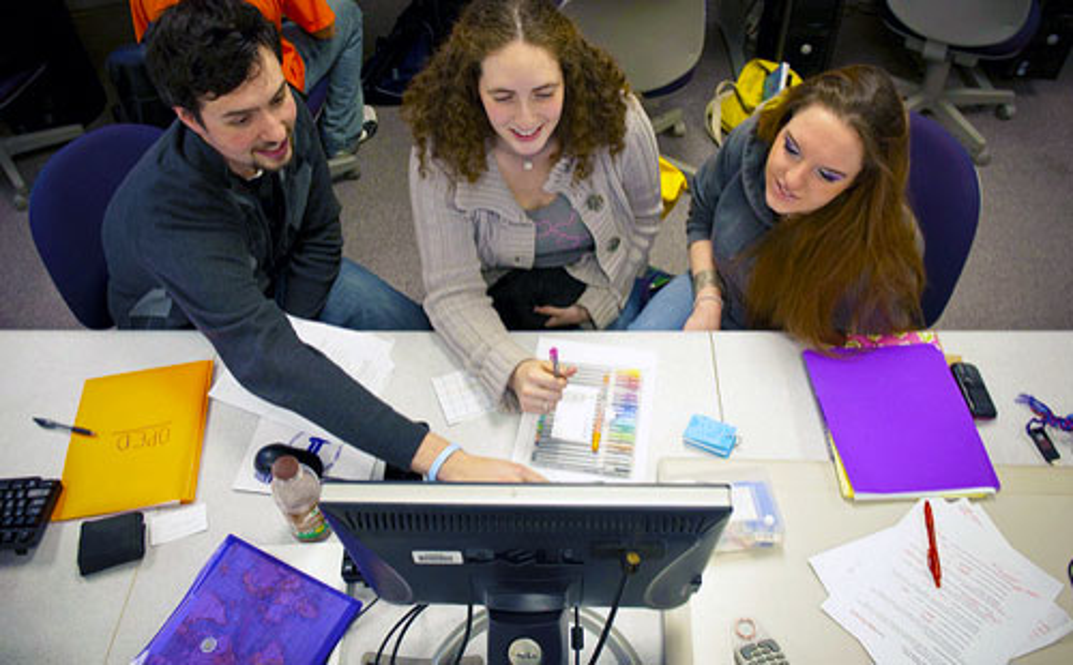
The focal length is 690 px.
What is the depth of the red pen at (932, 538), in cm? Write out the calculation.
Edge pixels: (926, 499), (937, 588)
Actual size across the view: about 13.0 cm
Apparent size = sqrt((937 - 926)^2 + (588 - 499)^2) = 90 px
Depth = focal length * actual size / apparent size = 690 * 13.0 / 90 = 99.7 cm
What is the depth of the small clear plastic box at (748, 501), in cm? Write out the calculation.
Edge pixels: (657, 476), (770, 476)
Actual size across the view: about 17.1 cm
Apparent size = 770 - 657 = 113 px
Depth = focal length * actual size / apparent size = 690 * 17.1 / 113 = 104.4 cm
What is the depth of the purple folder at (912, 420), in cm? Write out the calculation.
Edge pixels: (803, 352), (999, 489)
Actual size across the view: about 39.9 cm
Apparent size = sqrt((999 - 803)^2 + (489 - 352)^2) = 239 px
Depth = focal length * actual size / apparent size = 690 * 39.9 / 239 = 115.2 cm
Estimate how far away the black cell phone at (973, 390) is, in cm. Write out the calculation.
Edge pixels: (960, 361), (988, 421)
Actual size across the view: about 11.3 cm
Apparent size = sqrt((988 - 960)^2 + (421 - 361)^2) = 66 px
Depth = focal length * actual size / apparent size = 690 * 11.3 / 66 = 118.1 cm
